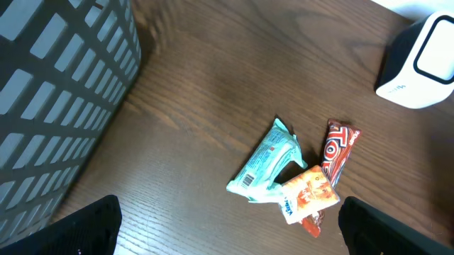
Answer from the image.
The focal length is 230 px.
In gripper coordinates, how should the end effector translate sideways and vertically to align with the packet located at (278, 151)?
right: 6.8 centimetres and down: 9.5 centimetres

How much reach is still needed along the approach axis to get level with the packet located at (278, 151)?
19.8 centimetres

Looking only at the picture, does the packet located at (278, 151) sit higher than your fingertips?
yes

